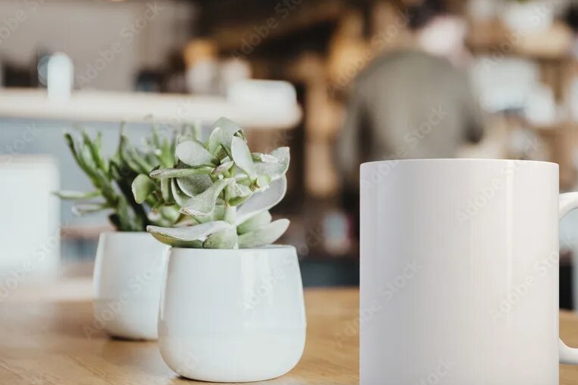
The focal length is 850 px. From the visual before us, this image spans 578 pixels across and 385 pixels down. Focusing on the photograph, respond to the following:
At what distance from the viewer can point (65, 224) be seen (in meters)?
3.30

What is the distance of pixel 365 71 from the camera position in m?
3.48

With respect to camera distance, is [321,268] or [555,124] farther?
[555,124]

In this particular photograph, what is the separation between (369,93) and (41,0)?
5119 millimetres

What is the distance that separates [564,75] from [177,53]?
13.4 feet

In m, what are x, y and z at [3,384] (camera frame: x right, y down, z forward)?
(-0.20, 0.14, 0.61)

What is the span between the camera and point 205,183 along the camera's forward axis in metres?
0.61

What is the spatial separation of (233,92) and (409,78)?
2.85 feet

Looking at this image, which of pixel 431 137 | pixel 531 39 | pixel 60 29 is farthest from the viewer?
pixel 60 29

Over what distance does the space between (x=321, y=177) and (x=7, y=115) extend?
3563mm

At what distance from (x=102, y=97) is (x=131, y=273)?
2006 millimetres

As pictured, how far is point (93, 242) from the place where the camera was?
4428mm

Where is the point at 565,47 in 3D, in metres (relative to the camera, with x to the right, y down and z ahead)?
(1.47, -0.77, 4.43)

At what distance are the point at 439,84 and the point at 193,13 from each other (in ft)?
16.5

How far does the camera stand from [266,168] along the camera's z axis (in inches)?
24.1

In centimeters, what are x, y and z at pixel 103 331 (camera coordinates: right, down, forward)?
(-19, 15, 90)

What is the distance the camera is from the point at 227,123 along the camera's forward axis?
0.60 meters

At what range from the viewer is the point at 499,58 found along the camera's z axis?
454cm

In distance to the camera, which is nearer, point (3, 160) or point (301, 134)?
point (3, 160)

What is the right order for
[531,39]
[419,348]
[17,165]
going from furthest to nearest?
1. [531,39]
2. [17,165]
3. [419,348]

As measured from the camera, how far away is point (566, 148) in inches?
180

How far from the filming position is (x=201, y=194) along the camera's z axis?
59cm

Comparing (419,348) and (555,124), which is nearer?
(419,348)
